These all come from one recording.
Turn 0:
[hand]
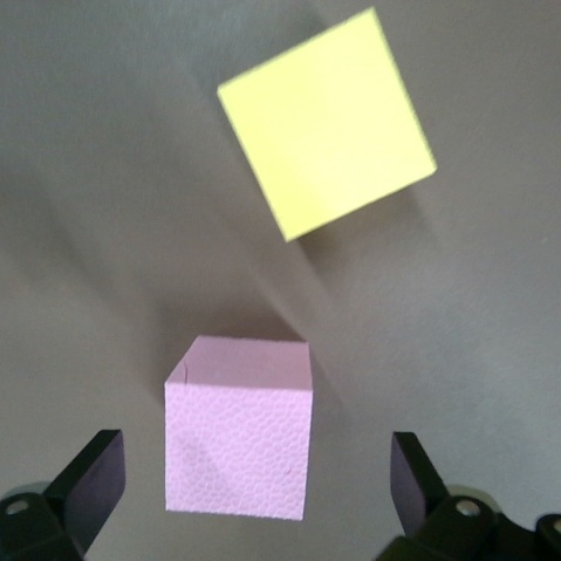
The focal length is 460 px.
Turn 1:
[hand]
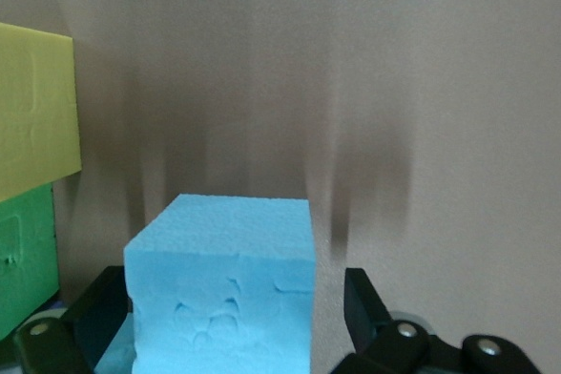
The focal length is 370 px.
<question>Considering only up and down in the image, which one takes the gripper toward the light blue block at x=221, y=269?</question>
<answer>up</answer>
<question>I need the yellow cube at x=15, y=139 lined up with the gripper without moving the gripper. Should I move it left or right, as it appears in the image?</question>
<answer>right</answer>
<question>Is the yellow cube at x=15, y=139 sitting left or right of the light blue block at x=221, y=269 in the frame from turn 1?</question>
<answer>left</answer>
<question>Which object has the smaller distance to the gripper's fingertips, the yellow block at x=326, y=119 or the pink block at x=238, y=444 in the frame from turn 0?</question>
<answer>the pink block</answer>
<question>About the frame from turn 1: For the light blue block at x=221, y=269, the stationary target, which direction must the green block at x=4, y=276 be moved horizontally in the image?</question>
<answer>right</answer>
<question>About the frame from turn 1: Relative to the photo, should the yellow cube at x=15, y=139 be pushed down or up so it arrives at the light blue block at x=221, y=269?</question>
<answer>down</answer>
